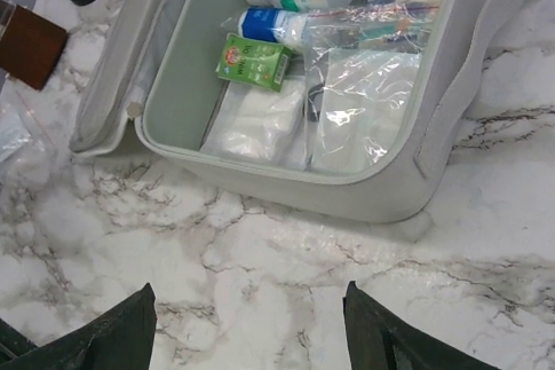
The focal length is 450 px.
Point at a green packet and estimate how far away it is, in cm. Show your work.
Location: (250, 62)
Edges: (249, 84), (259, 41)
Span in the image = √((259 − 249)² + (84 − 41)²) = 44 px
Actual span ≈ 3.4 cm
Depth = focal length × actual span ÷ span in the image = 450 × 3.4 ÷ 44 = 34.8 cm
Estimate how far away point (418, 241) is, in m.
0.30
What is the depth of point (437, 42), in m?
0.24
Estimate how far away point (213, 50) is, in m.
0.39
